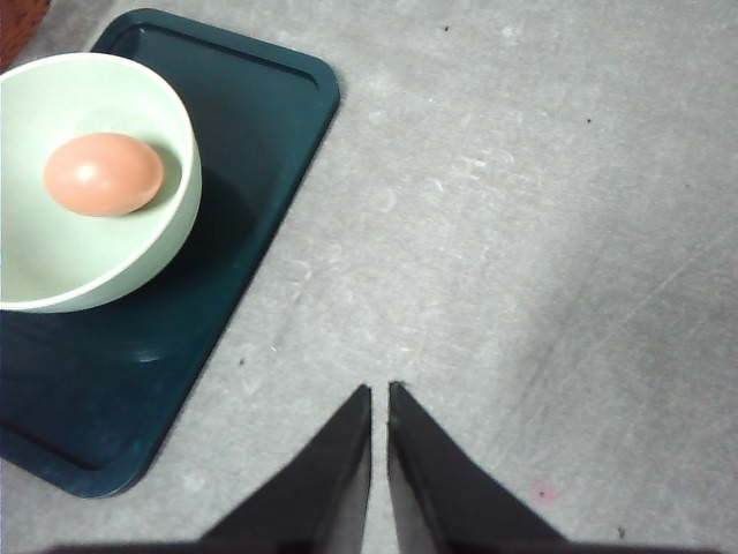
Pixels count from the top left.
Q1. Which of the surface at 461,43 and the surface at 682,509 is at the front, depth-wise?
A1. The surface at 682,509 is nearer.

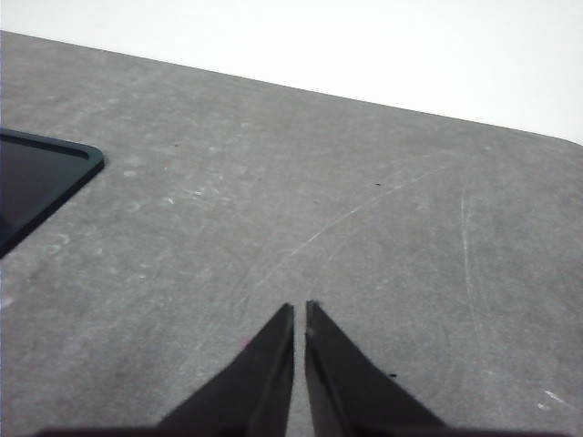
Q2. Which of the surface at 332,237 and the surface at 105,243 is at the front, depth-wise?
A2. The surface at 105,243 is nearer.

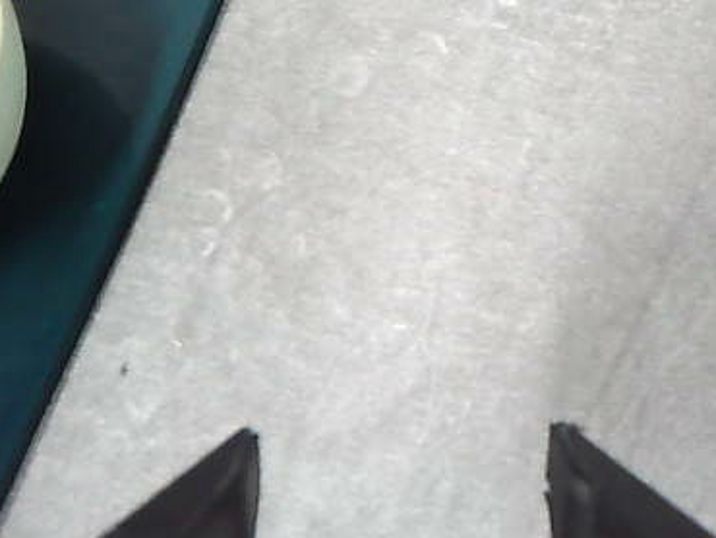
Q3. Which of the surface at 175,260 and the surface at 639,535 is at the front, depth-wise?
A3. The surface at 639,535 is nearer.

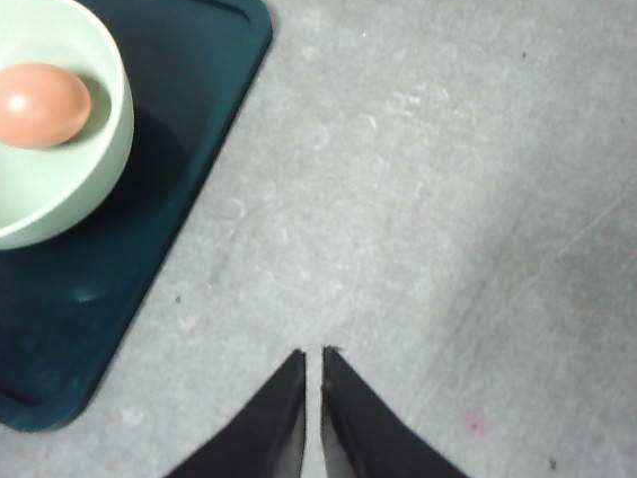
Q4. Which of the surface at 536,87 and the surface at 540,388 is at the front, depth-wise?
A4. The surface at 540,388 is nearer.

